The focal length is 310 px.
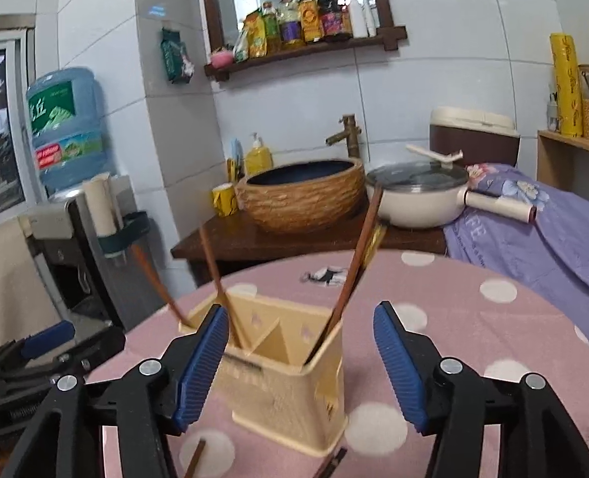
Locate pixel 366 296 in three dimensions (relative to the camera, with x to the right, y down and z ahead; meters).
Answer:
(0.127, 0.101, 0.520)

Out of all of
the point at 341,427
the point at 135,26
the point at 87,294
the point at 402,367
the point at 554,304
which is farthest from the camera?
the point at 87,294

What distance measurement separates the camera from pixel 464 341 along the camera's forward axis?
0.364 meters

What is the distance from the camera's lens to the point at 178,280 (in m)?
1.054

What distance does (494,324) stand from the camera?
0.374m

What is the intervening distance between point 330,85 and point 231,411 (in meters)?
1.058

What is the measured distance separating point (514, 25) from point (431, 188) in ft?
2.768

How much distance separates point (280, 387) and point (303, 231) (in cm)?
63.0

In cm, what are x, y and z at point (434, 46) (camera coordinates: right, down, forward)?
(49.7, -68.5, 84.4)

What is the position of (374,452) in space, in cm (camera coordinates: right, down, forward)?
(8.1, 22.4, 25.3)

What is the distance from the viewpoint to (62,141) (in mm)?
696

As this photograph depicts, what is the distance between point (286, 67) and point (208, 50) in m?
0.356

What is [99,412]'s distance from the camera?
64mm

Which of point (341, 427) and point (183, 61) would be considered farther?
point (183, 61)

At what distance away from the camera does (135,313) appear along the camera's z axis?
946 millimetres

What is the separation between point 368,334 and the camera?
0.432 meters

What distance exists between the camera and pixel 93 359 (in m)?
0.138

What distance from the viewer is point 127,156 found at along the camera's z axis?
0.898 metres

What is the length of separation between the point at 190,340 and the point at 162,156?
92.9 cm

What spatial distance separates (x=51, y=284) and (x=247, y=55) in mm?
1133

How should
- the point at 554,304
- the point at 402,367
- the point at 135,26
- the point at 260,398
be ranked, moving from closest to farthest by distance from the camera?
the point at 402,367, the point at 260,398, the point at 554,304, the point at 135,26

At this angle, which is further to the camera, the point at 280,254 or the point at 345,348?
the point at 280,254
